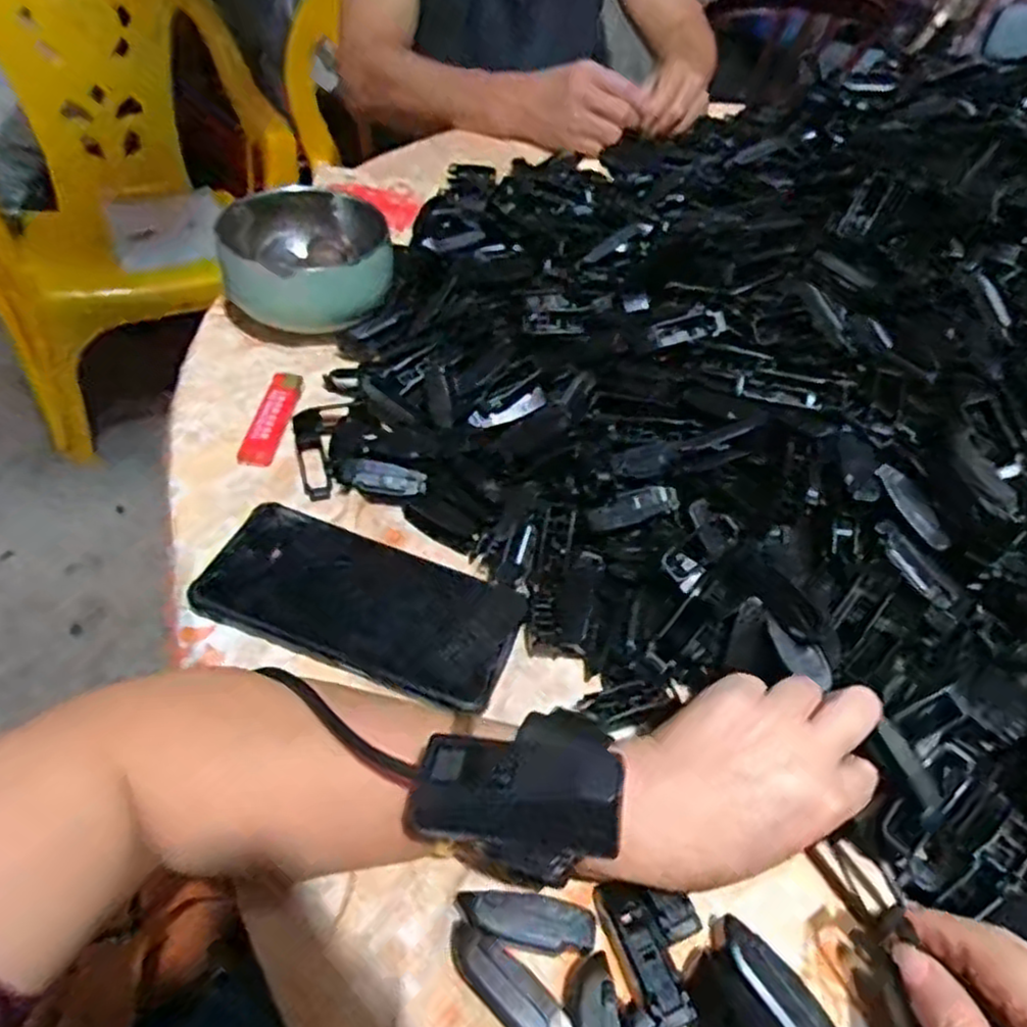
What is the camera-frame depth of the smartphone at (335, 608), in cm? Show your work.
Edge pixels: (216, 554), (508, 660)
Real size across the line of sight ≈ 16.5 cm
Size in the image = sqrt((508 - 216)^2 + (660 - 554)^2) = 311 px
Focal length ≈ 740 px
Depth = focal length * real size / size in the image = 740 * 16.5 / 311 = 39.3 cm
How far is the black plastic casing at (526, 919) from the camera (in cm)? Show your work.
Edge pixels: (455, 905), (595, 933)
Real size across the line of sight ≈ 5.7 cm
Size in the image = sqrt((595 - 455)^2 + (933 - 905)^2) = 143 px
Depth = focal length * real size / size in the image = 740 * 5.7 / 143 = 29.5 cm
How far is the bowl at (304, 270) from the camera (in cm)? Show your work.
Edge pixels: (217, 260), (393, 260)
Real size across the line of sight ≈ 13.0 cm
Size in the image = 393 - 217 = 176 px
Depth = focal length * real size / size in the image = 740 * 13.0 / 176 = 54.7 cm
